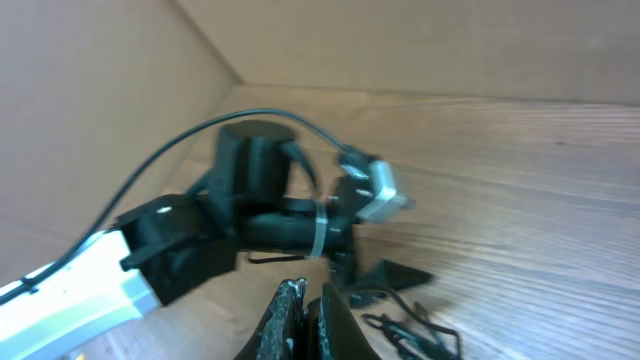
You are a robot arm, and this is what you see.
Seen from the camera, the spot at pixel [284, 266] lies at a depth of 60.1 centimetres.
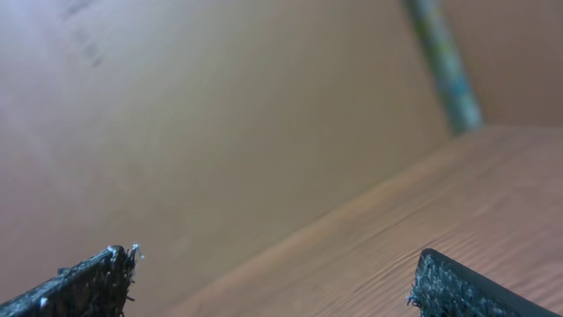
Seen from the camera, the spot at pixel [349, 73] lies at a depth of 62.5 centimetres.
